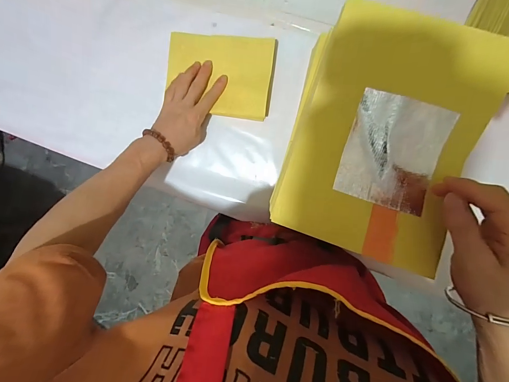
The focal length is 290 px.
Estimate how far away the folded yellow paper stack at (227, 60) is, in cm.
43.2
